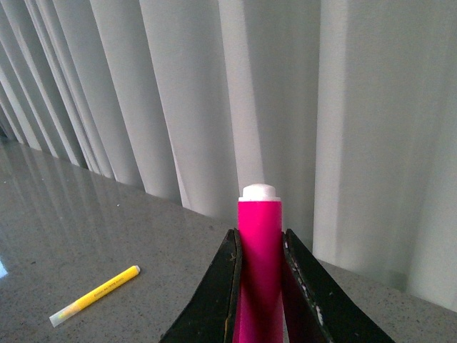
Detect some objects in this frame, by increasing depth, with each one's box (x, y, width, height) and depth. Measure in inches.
1. white curtain: [0, 0, 457, 311]; 12.5 in
2. yellow marker: [49, 266, 91, 61]; 15.3 in

